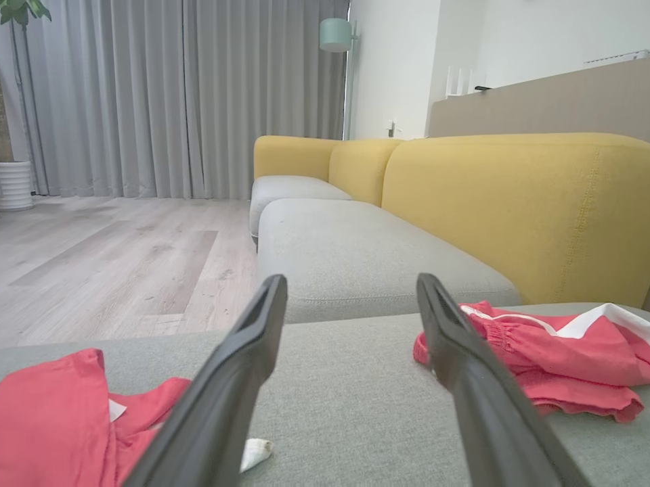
Q: farther from camera: the shorts at 566,359 than the yellow backrest at 525,202?
A: no
Q: What is the true 3D distance from the shorts at 566,359 to the surface at 155,310?
A: approximately 123.9 centimetres
Q: Next, the distance between the surface at 471,163 and the yellow backrest at 525,202.
A: approximately 27.2 centimetres
Q: In this picture, how far from the camera is the surface at 414,182?
A: approximately 132.9 centimetres
Q: How far does the surface at 107,163 sit from the surface at 486,187?
A: approximately 347.5 centimetres
Q: Tell me the distance from the camera to the surface at 107,163.
A: approximately 324.9 centimetres
Q: Along the viewing direction, how far away is the surface at 471,163?
A: approximately 98.1 centimetres
Q: Along the camera's viewing axis, how much farther is the surface at 486,187 than the surface at 640,272?
A: approximately 21.8 centimetres
